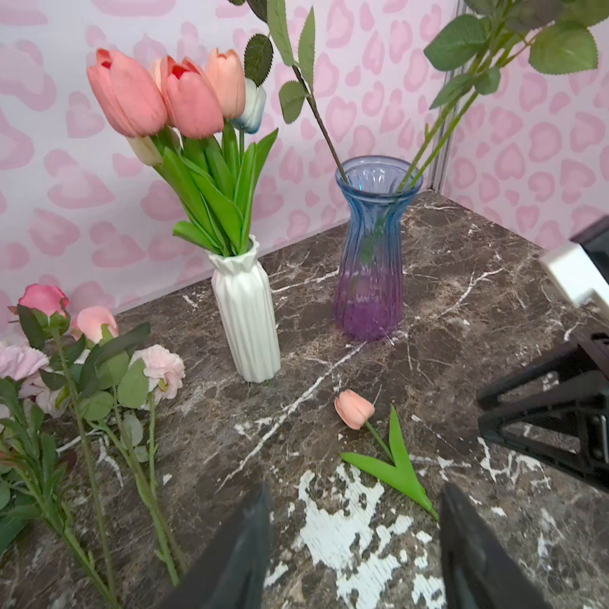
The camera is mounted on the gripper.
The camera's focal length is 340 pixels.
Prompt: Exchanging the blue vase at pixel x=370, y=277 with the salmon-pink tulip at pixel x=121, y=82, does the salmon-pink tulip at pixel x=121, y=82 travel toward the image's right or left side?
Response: right

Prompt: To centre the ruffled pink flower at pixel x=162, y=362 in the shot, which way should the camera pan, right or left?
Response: left

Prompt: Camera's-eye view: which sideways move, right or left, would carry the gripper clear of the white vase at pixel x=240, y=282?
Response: right

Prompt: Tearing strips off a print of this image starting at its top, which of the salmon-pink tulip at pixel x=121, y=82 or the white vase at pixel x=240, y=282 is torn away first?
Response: the salmon-pink tulip

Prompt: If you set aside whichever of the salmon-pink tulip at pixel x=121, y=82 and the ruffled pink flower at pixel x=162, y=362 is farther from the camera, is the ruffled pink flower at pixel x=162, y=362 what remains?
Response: no

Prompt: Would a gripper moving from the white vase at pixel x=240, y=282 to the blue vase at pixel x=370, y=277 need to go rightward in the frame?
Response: yes

